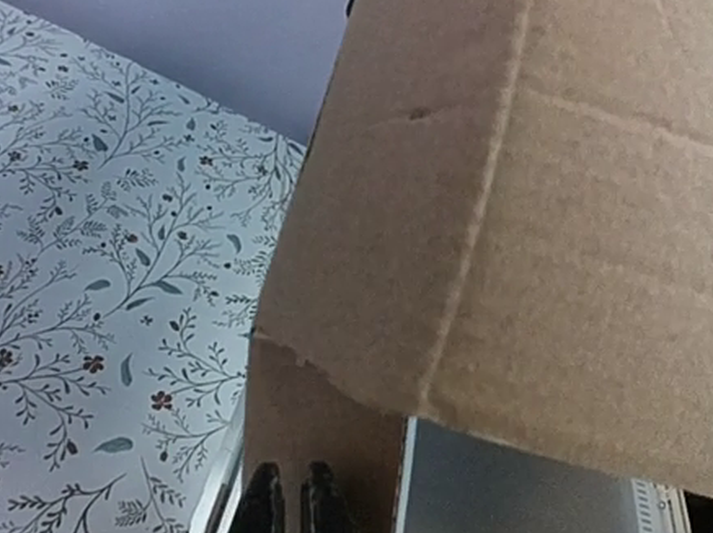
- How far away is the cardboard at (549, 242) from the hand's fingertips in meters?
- Roughly 0.070 meters
